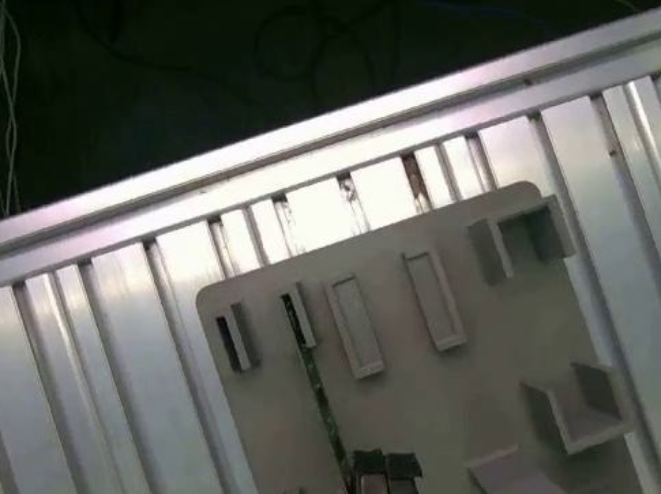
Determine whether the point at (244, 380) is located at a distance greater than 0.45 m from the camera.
no
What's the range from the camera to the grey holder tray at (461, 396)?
30.0 cm
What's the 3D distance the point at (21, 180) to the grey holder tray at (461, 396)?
115.2 cm
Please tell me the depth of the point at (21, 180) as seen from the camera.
116.2 cm
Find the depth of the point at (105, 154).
115.8 cm
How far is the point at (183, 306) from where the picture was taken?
31.6 cm
